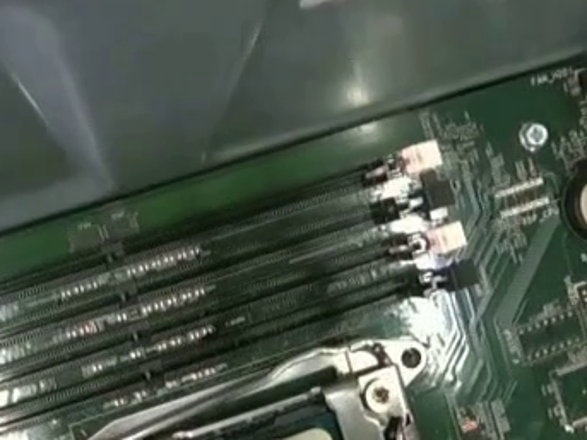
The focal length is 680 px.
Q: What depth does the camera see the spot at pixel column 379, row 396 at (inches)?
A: 6.9 in.
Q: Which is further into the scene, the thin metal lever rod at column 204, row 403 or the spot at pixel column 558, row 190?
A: The spot at pixel column 558, row 190.
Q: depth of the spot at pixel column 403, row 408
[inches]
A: 6.9 in.
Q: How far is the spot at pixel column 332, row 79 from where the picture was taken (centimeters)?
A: 11.9 cm.
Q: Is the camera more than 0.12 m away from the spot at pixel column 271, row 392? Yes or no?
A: Yes.
